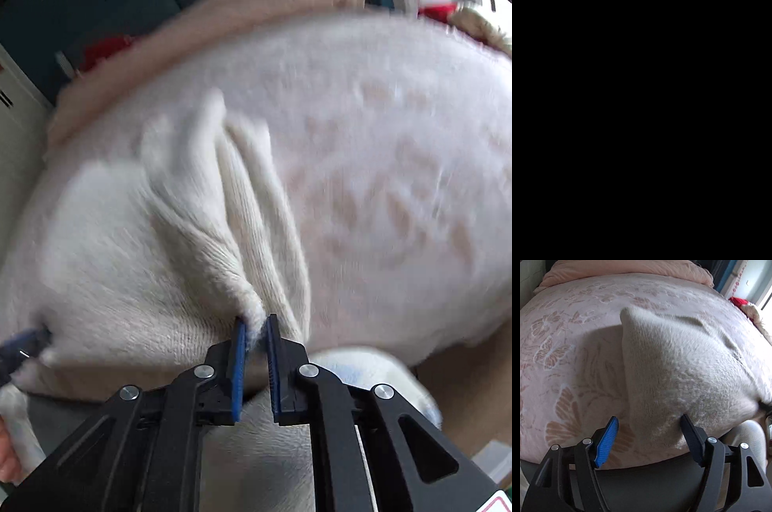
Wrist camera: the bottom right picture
more distant of the cream knitted garment located at [679, 368] / the pink flowered bedspread located at [551, 341] ... pink flowered bedspread
measured depth of the surface at [563, 429] (metres) ... 0.140
depth at the surface at [601, 308] (metres) ... 0.294
